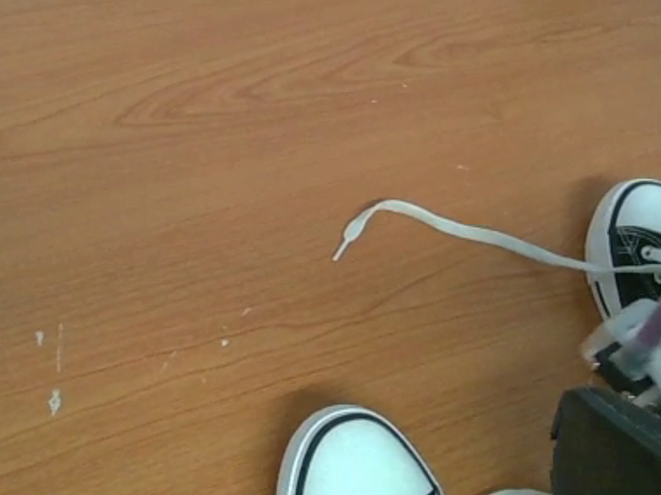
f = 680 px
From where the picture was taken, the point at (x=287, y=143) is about 494 mm away.
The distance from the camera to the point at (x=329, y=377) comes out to 415 mm.
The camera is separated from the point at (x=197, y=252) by 431 mm.
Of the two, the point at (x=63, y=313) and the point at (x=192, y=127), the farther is the point at (x=192, y=127).
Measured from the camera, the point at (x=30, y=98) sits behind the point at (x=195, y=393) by 67 mm.
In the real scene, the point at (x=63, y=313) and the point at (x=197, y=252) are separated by 91 mm, point to point.
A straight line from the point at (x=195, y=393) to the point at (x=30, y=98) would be 241 mm long.
